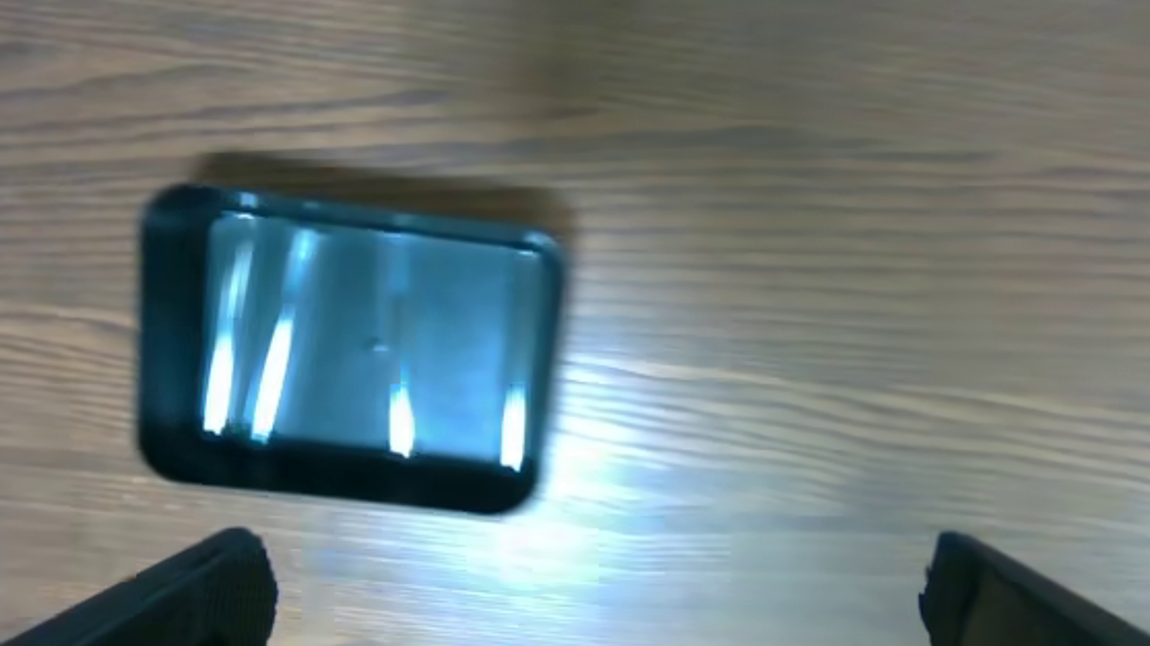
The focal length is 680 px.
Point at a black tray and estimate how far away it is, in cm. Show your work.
Position in the image: (162, 360)
Edges: (138, 326), (552, 378)
Apparent size = √((552 − 138)² + (378 − 326)²) = 417 px
True size ≈ 18.8 cm
Depth = focal length × true size / apparent size = 680 × 18.8 / 417 = 30.7 cm
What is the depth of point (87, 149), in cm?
31.6
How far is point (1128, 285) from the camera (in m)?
0.348
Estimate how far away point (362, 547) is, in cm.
34.9
